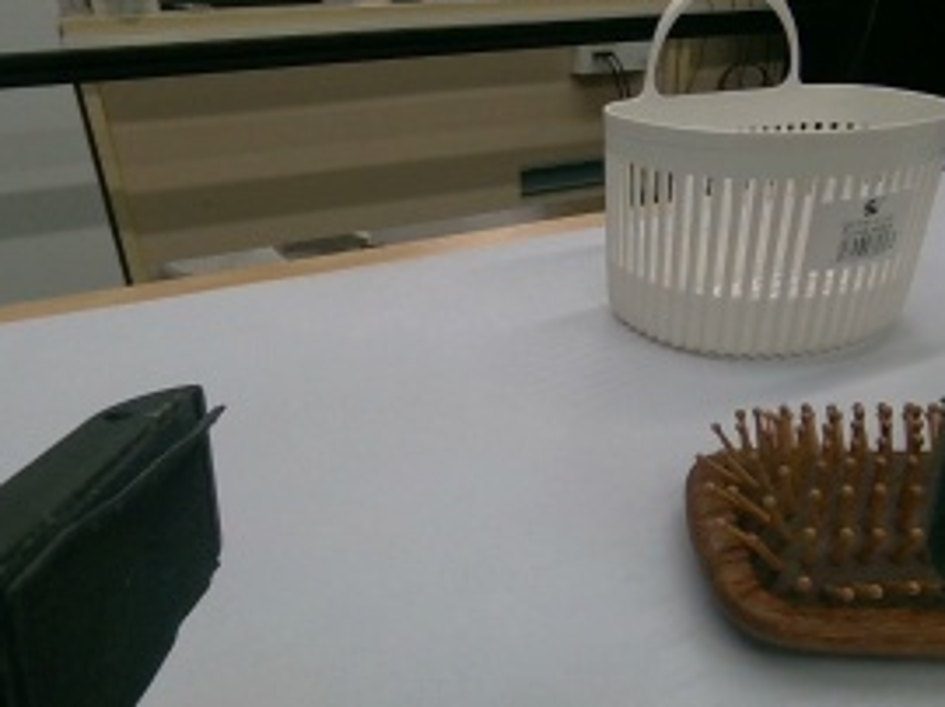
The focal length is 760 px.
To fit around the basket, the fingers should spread one hundred forty-three millimetres.
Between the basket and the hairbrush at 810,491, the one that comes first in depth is the hairbrush.
